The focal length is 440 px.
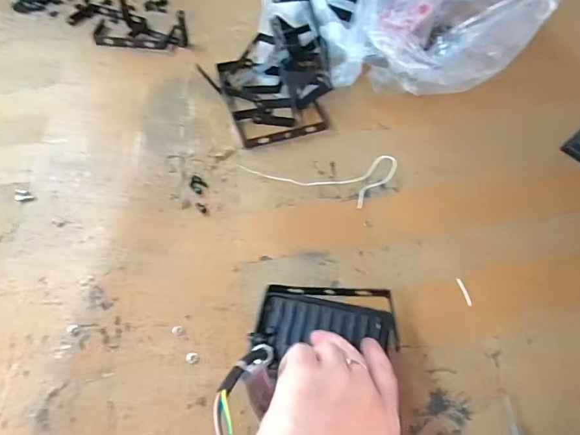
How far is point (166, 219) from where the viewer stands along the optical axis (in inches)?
17.73

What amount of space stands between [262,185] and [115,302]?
18.0cm

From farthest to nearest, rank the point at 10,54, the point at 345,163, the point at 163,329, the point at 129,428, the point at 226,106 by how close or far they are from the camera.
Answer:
1. the point at 10,54
2. the point at 226,106
3. the point at 345,163
4. the point at 163,329
5. the point at 129,428

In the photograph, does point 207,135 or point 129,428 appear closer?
point 129,428

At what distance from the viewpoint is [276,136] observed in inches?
19.97

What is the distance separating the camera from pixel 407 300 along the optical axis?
386 mm

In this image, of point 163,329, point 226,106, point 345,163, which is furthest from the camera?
point 226,106

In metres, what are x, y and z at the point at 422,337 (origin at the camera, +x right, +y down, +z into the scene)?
(0.112, 0.101, 0.367)

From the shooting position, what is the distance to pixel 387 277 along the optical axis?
15.85 inches

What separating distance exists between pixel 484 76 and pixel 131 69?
437 mm

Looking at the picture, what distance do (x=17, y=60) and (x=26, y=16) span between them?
0.127 metres

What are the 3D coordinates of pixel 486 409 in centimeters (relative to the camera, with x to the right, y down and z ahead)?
(15.0, 14.6, 32.8)

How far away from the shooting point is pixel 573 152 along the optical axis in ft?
1.595

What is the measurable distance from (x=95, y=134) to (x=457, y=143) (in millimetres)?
415

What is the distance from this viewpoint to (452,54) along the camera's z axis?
468 mm

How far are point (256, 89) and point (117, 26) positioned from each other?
9.97 inches

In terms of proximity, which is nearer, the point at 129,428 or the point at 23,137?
the point at 129,428

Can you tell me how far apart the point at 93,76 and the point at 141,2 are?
0.655 feet

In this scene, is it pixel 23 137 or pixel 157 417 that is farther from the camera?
pixel 23 137

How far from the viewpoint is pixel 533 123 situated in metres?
0.515

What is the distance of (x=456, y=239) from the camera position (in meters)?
0.426

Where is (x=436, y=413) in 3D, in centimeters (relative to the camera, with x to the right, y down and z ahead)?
(11.2, 14.9, 33.0)

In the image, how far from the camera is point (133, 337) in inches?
14.84
